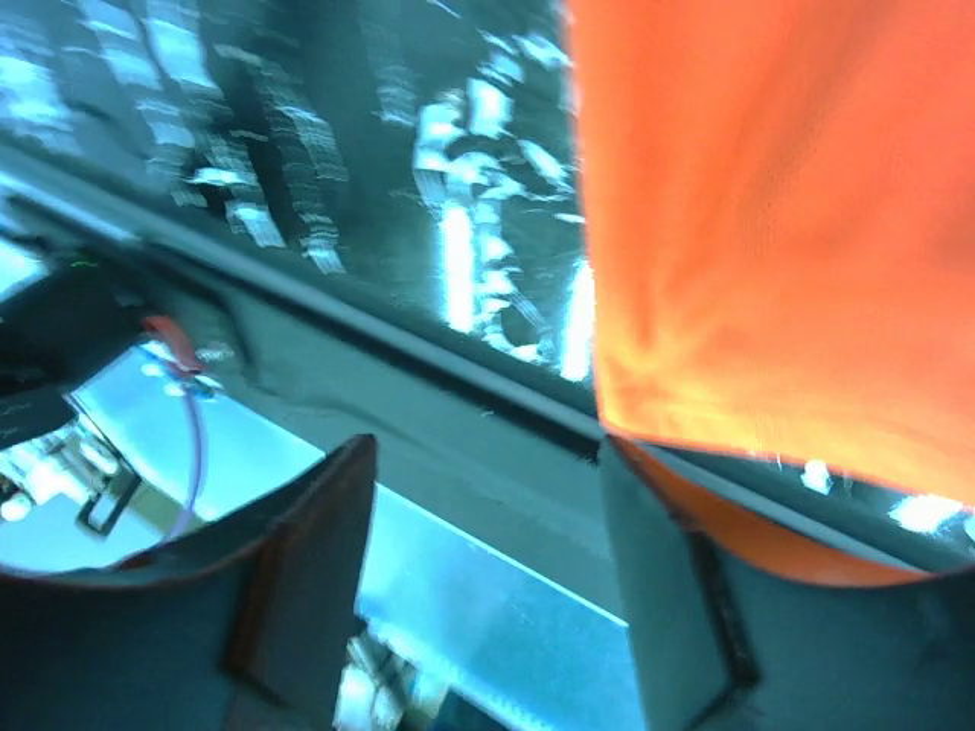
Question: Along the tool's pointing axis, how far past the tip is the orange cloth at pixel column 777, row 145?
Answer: 3.8cm from the fingertips.

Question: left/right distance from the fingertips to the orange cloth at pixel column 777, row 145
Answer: Something like 6.3cm to the right.

